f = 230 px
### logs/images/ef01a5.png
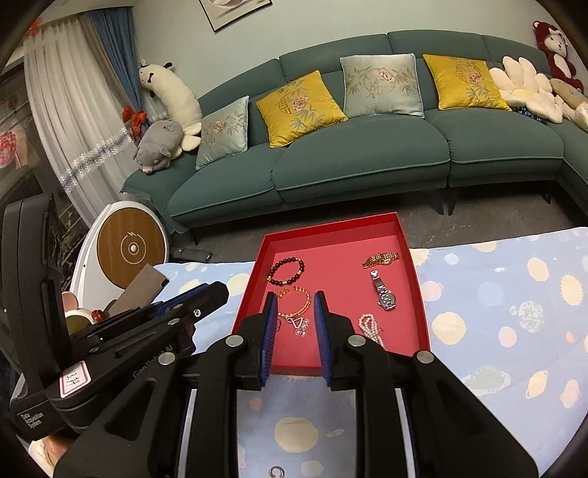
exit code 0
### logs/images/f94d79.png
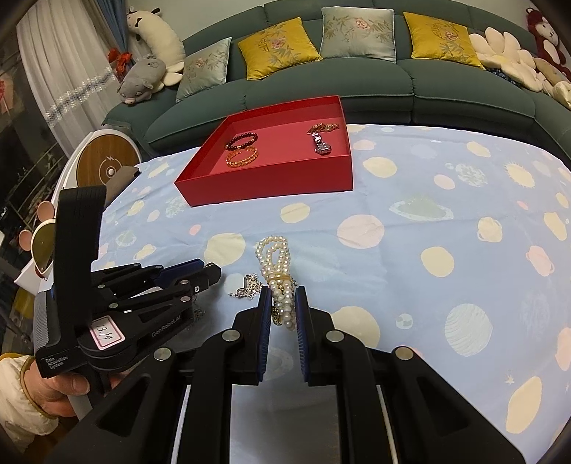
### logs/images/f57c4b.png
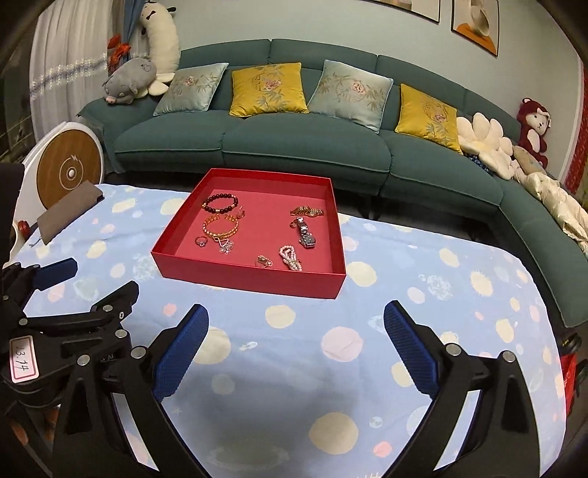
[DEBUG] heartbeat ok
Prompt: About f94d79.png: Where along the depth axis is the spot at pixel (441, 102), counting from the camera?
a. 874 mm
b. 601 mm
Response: b

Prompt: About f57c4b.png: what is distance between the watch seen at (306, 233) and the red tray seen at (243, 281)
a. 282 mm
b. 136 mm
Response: b

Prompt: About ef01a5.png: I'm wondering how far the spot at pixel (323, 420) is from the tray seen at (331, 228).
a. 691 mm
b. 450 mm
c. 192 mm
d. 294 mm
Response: d

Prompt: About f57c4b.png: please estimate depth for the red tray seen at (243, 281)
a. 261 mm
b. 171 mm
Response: a

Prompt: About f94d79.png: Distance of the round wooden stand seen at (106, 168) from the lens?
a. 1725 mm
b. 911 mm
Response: b

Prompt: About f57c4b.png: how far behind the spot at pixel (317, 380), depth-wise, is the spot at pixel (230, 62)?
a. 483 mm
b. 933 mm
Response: b

